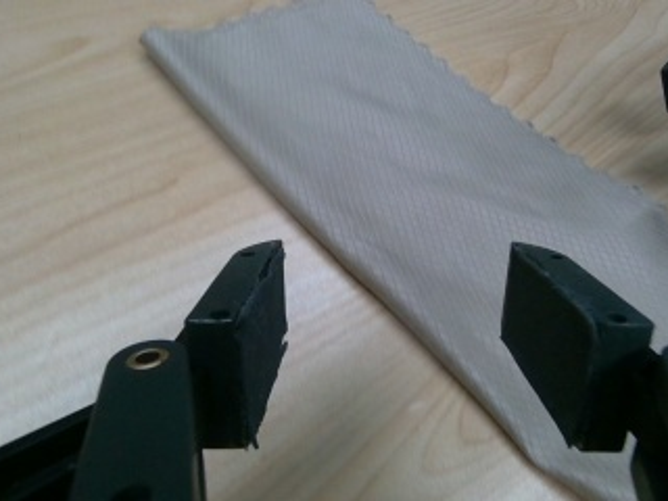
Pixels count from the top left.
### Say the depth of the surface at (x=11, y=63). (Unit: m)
0.193 meters

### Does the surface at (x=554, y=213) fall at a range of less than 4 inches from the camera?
no

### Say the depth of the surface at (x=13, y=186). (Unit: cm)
16.0 centimeters

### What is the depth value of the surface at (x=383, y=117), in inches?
8.0 inches

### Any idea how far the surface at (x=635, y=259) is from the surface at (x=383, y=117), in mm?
121 millimeters

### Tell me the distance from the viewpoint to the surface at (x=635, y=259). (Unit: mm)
177 millimeters

